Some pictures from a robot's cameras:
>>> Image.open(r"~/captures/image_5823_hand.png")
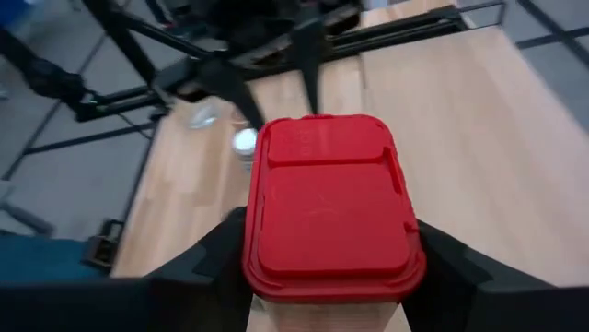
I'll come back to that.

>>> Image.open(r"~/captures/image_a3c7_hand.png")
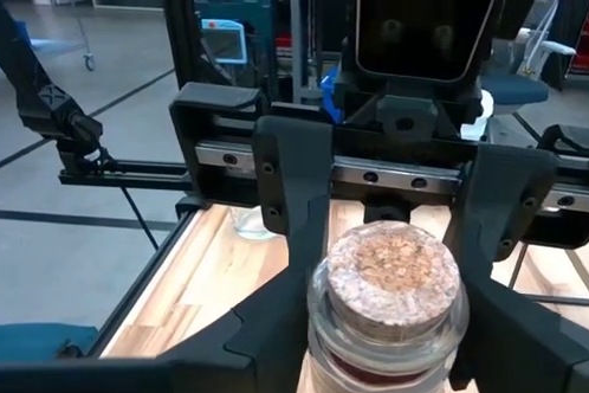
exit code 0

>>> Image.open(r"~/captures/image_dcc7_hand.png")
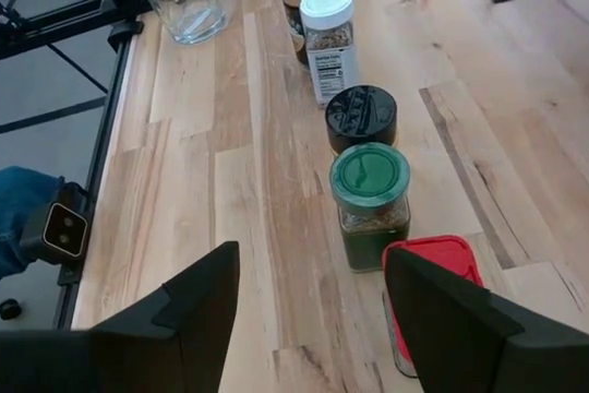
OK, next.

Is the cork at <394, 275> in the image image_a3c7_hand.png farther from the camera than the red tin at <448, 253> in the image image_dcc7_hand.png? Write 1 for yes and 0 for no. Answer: 0
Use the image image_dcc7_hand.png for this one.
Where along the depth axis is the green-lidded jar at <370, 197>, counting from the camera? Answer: 8 inches.
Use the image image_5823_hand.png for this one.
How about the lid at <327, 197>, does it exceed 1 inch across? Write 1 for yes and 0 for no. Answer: 1
